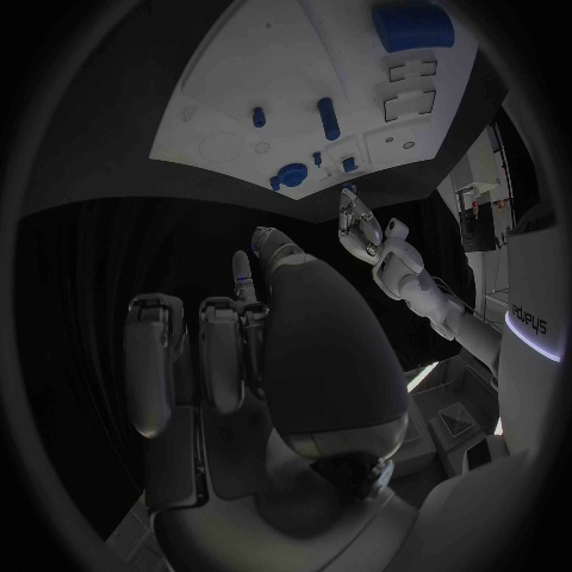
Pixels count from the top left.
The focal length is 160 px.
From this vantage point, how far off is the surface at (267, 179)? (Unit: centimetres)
31.1 cm
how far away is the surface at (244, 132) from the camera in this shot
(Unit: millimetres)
171 mm
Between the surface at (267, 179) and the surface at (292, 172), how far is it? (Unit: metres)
0.063 m
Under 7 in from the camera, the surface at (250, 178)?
no
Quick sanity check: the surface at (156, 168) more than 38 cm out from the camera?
no
